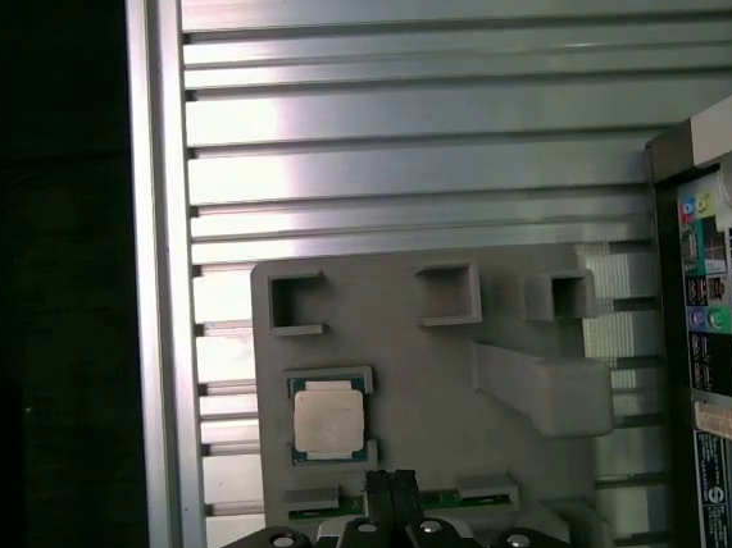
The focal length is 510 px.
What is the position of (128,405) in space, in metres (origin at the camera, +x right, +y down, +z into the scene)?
(-0.539, 0.298, 1.130)

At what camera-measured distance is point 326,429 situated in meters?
0.312

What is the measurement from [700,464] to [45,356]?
1.252 metres

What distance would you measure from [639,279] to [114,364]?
1113 millimetres

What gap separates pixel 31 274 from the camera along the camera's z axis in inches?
45.10

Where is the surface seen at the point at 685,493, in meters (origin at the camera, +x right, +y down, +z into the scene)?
(0.208, 0.143, 0.325)

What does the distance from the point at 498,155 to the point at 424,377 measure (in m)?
0.158

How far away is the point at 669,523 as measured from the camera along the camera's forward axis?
335 millimetres

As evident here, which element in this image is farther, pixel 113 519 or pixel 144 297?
pixel 113 519

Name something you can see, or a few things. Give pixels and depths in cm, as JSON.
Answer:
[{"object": "fixture", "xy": [450, 402], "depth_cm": 33.1}, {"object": "cpu", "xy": [331, 421], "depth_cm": 31.2}]

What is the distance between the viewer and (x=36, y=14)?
1167 millimetres

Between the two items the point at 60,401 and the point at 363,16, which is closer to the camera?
the point at 363,16

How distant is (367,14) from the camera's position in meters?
0.353

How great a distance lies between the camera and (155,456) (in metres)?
0.328

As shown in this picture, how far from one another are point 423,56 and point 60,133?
1102mm

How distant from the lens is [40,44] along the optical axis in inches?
45.82

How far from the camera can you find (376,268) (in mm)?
336

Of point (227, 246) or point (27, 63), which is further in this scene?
point (27, 63)
